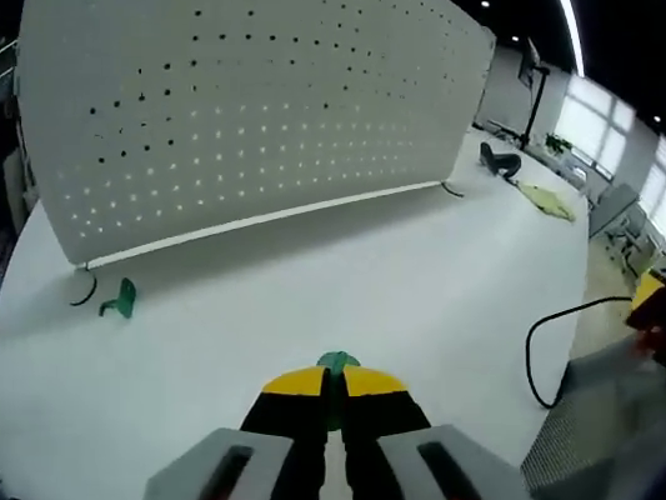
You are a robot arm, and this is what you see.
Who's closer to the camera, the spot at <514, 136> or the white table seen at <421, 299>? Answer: The white table seen at <421, 299>.
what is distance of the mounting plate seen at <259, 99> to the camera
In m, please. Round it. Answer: 0.24 meters.
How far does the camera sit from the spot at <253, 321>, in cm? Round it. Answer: 23 centimeters.
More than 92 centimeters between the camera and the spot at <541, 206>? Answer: No.
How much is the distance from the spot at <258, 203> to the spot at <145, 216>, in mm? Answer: 143 millimeters.
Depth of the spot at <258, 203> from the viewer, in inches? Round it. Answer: 13 inches.
